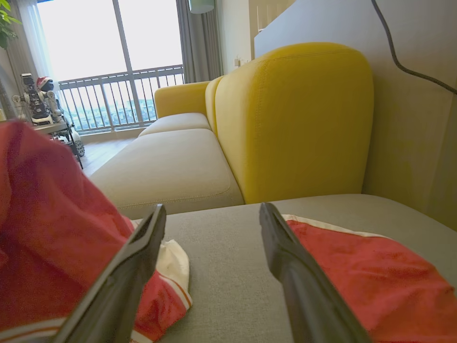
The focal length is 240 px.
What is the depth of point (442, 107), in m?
0.345
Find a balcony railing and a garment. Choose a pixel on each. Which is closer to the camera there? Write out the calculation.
Balcony railing: at (110, 105), depth: about 317.2 cm
Garment: at (16, 232), depth: about 16.7 cm
Comparison: 16.7 < 317.2
Closer: garment
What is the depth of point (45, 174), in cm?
18.1
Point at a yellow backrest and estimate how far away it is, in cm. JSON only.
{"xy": [294, 99], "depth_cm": 47.9}
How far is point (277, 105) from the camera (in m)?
0.489
